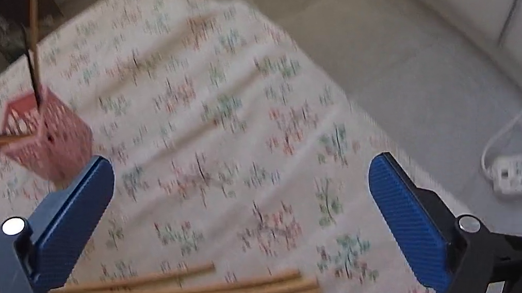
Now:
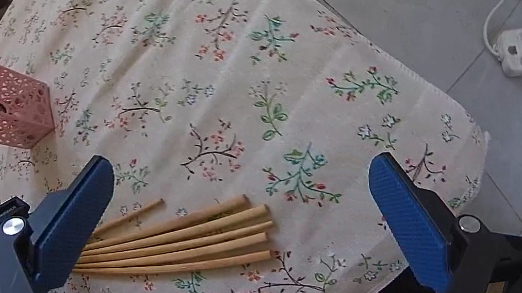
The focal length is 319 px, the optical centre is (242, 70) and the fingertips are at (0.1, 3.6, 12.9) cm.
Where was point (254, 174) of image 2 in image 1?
[307, 252]
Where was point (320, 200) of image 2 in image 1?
[361, 276]
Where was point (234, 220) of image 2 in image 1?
[283, 288]
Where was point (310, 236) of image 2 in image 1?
out of view
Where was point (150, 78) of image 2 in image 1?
[216, 154]
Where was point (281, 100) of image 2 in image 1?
[339, 195]
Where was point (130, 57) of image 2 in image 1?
[196, 130]
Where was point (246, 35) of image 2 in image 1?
[314, 137]
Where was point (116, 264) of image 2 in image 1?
out of view
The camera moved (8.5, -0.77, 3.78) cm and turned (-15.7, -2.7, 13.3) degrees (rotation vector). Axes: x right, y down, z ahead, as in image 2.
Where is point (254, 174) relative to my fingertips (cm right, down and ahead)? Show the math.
In image 1: (307, 252)
Lens distortion: too large to triangulate
Depth by eye: about 22.4 cm
Right of the camera: about 0.9 cm
Down from the camera: about 7.6 cm
Offset = (right, down, depth) - fingertips = (0.9, 7.6, 22.4) - (0.1, 3.6, 12.9) = (0.8, 4.0, 9.5) cm
Between the fingers? no
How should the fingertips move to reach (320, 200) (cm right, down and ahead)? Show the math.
In image 1: (361, 276)
Lens distortion: too large to triangulate
Depth by eye: about 20.0 cm
Right of the camera: about 5.3 cm
Down from the camera: about 8.9 cm
Offset = (right, down, depth) - fingertips = (5.3, 8.9, 20.0) - (0.1, 3.6, 12.9) = (5.2, 5.3, 7.1) cm
Between the fingers? no
